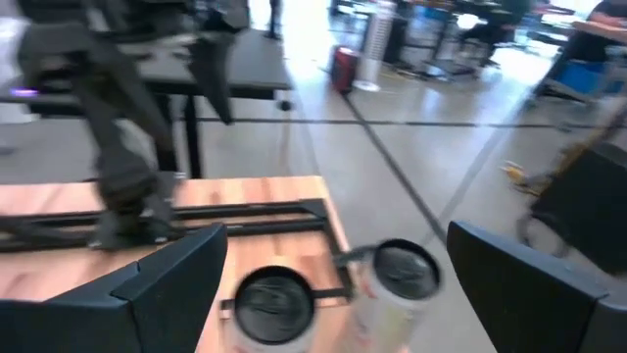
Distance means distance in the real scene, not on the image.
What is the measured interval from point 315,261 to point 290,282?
0.403m

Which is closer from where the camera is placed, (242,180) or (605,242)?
(242,180)

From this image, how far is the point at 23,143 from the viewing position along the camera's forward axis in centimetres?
213.7

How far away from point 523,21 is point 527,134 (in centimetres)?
179.1

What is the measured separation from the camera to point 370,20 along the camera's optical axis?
337.8 cm

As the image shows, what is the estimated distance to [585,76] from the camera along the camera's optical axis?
10.912ft

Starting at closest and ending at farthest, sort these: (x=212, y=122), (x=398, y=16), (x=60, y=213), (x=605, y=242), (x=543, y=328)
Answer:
(x=543, y=328) → (x=60, y=213) → (x=605, y=242) → (x=212, y=122) → (x=398, y=16)

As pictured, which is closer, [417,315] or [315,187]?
[417,315]

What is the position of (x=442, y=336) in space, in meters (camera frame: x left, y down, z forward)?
(-0.583, 0.702, 1.406)

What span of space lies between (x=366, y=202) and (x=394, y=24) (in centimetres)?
318.7

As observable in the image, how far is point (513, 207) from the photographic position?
2266 mm

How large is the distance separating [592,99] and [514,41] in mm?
1395

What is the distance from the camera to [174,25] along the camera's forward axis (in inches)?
10.14

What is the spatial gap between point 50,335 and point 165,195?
2.124ft

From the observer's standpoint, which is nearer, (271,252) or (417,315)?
(417,315)

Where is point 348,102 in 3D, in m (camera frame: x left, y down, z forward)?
(-0.394, -0.813, 3.396)

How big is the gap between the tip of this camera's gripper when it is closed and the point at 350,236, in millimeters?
1790

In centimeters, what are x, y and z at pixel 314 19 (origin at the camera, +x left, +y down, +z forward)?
(-5.9, -254.5, 505.8)

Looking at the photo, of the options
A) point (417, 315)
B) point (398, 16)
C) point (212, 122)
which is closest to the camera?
point (417, 315)

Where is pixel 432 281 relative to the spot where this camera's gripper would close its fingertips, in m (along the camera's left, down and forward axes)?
(-0.078, 0.056, 0.122)

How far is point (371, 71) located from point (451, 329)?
2915 mm

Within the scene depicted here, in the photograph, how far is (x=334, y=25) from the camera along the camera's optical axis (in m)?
5.074

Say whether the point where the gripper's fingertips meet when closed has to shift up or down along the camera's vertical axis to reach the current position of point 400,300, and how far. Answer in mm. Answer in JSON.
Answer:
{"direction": "down", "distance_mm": 65}

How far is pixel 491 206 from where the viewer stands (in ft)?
7.357

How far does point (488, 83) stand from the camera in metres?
4.499

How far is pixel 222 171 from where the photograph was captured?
218.6 cm

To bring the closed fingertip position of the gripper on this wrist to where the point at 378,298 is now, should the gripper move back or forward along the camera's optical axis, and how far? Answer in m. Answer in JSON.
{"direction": "forward", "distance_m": 0.119}
